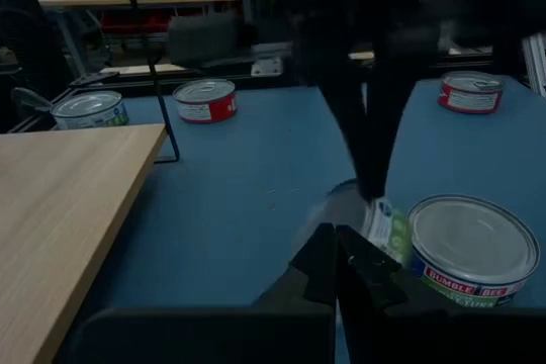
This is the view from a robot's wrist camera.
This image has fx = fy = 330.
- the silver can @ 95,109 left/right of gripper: left
